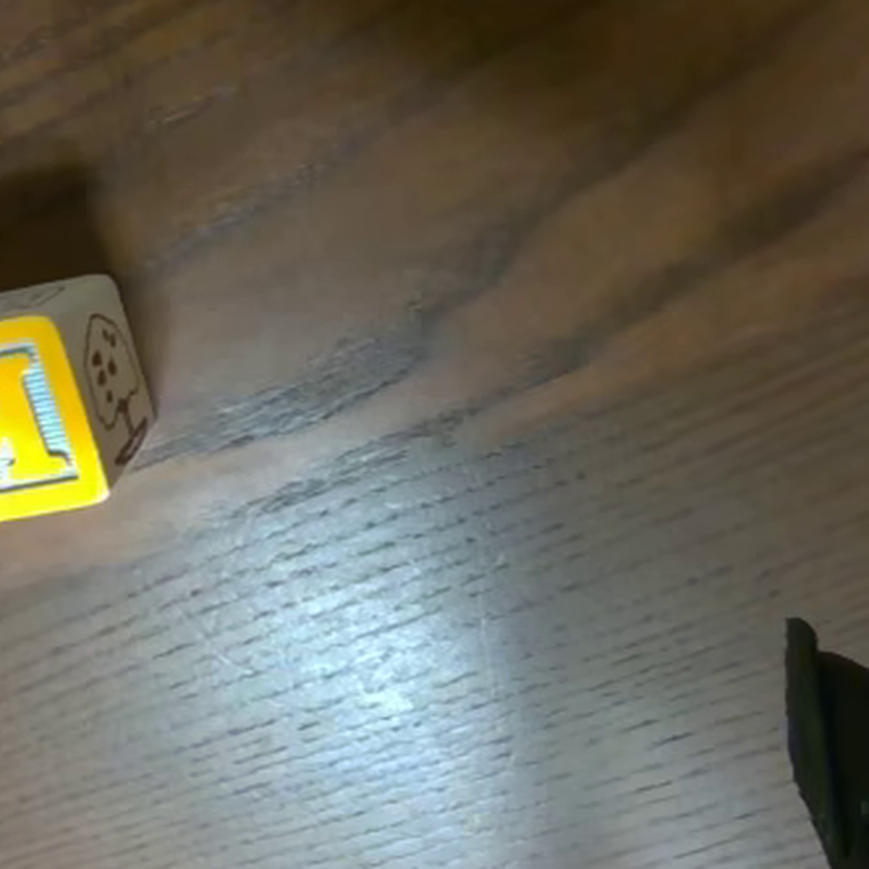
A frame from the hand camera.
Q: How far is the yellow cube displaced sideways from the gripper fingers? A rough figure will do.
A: It's 5 centimeters to the left.
